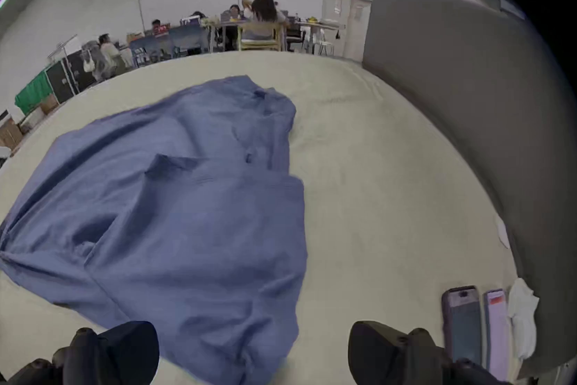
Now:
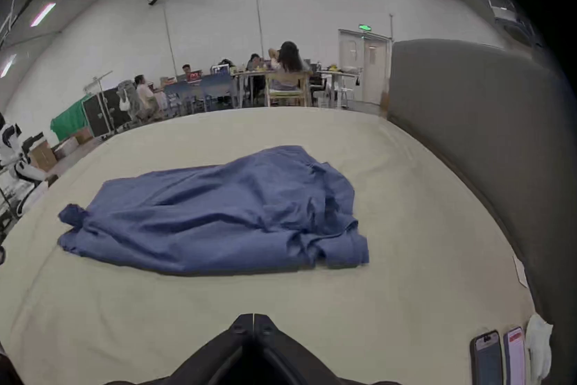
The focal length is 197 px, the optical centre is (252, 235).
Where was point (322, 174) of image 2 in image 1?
[263, 97]
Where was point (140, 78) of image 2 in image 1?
[105, 37]
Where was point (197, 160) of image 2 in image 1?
[142, 101]
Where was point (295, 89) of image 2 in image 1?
[269, 39]
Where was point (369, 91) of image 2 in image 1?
[351, 48]
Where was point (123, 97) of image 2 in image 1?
[87, 58]
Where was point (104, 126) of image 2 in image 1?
[68, 91]
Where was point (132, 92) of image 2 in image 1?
[96, 51]
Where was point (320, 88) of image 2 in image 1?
[298, 40]
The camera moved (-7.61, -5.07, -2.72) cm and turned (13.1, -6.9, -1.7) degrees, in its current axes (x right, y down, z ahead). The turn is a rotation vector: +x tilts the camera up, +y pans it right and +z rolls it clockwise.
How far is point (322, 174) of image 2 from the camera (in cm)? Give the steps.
In image 1: (263, 97)
Lens distortion: too large to triangulate
Depth ≈ 36.8 cm
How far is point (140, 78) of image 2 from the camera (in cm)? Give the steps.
In image 1: (105, 37)
Lens distortion: too large to triangulate
Depth ≈ 257.7 cm
